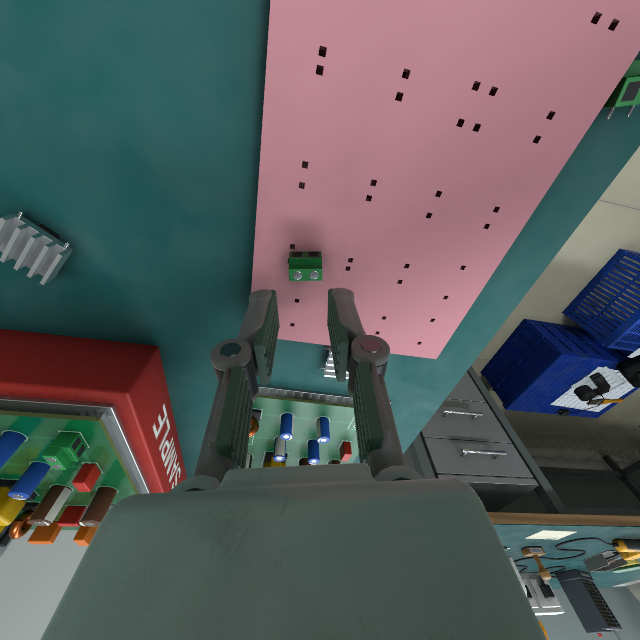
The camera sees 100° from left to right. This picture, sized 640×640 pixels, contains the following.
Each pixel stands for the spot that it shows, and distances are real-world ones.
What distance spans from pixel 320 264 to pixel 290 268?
0.061 feet

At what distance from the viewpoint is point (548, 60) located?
0.119m

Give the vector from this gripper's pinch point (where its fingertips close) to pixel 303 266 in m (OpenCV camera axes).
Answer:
(-0.001, -0.034, 0.023)

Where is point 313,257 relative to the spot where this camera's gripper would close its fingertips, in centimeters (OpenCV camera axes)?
(0.5, -3.9, 2.4)

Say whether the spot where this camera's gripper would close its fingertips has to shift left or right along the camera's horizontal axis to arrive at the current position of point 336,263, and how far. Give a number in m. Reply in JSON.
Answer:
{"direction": "right", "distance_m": 0.019}

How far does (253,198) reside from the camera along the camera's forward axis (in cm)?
15.9

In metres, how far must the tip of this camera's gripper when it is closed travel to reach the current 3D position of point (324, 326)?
0.070

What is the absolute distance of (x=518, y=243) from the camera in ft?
0.603

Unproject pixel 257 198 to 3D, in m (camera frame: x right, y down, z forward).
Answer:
(-0.035, -0.067, 0.148)

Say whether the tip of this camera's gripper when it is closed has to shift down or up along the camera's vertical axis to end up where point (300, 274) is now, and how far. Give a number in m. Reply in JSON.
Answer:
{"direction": "up", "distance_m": 0.029}

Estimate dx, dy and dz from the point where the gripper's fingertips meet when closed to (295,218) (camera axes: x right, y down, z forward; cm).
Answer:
(-0.5, -6.1, 2.0)

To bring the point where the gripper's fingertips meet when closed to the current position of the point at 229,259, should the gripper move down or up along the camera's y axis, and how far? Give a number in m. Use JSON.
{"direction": "up", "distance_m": 0.043}

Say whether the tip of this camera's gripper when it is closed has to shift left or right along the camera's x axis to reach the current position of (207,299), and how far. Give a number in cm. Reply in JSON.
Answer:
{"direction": "left", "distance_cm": 7.5}

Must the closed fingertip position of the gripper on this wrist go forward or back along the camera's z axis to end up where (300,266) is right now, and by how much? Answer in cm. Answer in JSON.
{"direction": "forward", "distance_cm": 2.3}

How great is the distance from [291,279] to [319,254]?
0.076 feet

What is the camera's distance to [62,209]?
0.520ft

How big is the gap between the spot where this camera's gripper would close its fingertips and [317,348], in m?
0.102

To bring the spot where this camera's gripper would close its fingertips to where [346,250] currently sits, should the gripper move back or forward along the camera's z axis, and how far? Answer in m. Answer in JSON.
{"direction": "forward", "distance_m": 0.033}

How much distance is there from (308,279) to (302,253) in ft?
0.058

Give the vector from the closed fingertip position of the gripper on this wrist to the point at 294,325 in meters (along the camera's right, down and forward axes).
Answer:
(-0.011, 0.002, 0.067)
